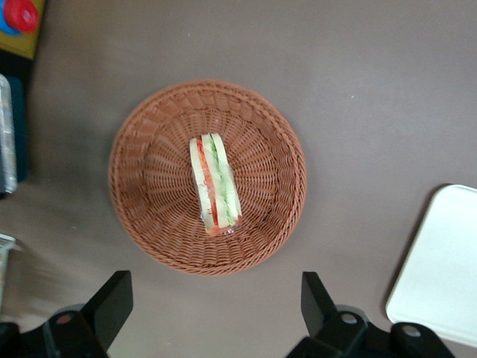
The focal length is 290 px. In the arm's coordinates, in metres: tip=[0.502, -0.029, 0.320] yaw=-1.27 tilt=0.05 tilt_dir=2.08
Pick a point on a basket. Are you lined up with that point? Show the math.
Basket: pixel (150, 149)
Where the gripper would land: (241, 182)
Error right in the picture ≈ -0.147 m
Error up in the picture ≈ 0.053 m
Picture right, in the arm's axes = (cos(yaw), sin(yaw)) = (cos(-1.27), sin(-1.27)) = (0.296, -0.955)
Picture up, in the arm's axes = (-sin(yaw), cos(yaw)) = (0.955, 0.296)
Move = error right × picture right + error up × picture up = -0.147 × (0.296, -0.955) + 0.053 × (0.955, 0.296) = (0.007, 0.156) m
Target = tip + move = (0.502, -0.029) + (0.007, 0.156) = (0.509, 0.127) m
Length of the move = √(0.007² + 0.156²) = 0.156 m
Lined up (within 0.02 m)? 0.156 ≥ 0.02, so no
